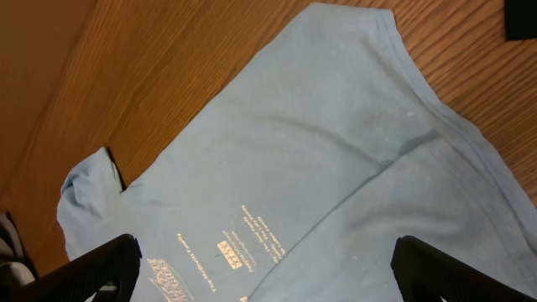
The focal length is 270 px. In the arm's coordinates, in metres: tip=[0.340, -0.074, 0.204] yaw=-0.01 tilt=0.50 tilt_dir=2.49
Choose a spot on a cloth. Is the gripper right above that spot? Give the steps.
Cloth: at (325, 163)
Spot straight below the gripper: (346, 158)
Offset right in the image ~ -0.022 m
Offset up in the image ~ -0.007 m
Image right, in the arm's axes = (cos(yaw), sin(yaw)) = (cos(-0.01), sin(-0.01)) = (1.000, -0.010)
Image up, in the arm's axes = (-sin(yaw), cos(yaw)) = (0.010, 1.000)
Move = offset right * image right + offset up * image up = -0.022 * (1.000, -0.010) + (-0.007) * (0.010, 1.000) = (-0.022, -0.007) m
New position = tip + move = (0.340, -0.074) + (-0.022, -0.007) = (0.318, -0.081) m
Length of the move = sqrt((-0.022)**2 + (-0.007)**2) = 0.023 m
Lined up (within 0.02 m)? 0.023 >= 0.02, so no
